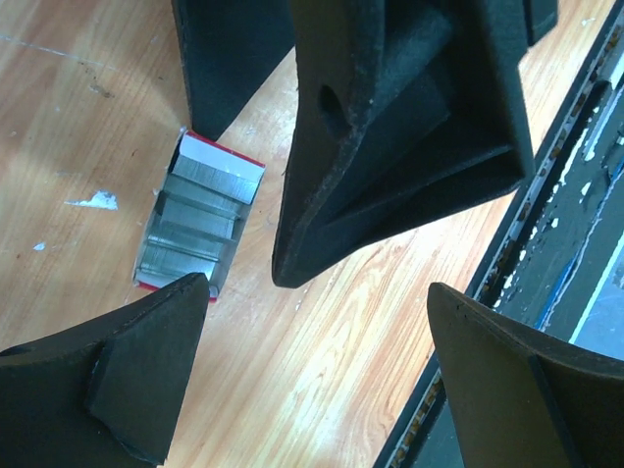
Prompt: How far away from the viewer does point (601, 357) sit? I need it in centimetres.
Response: about 7.6 cm

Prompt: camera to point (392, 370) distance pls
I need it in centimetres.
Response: about 25.3 cm

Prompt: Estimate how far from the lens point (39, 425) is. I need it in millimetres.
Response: about 63 mm

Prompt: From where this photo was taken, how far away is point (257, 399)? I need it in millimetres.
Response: about 210 mm

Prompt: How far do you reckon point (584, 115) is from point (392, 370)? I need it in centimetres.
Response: about 24.8 cm

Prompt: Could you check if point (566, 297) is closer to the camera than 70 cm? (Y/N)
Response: Y

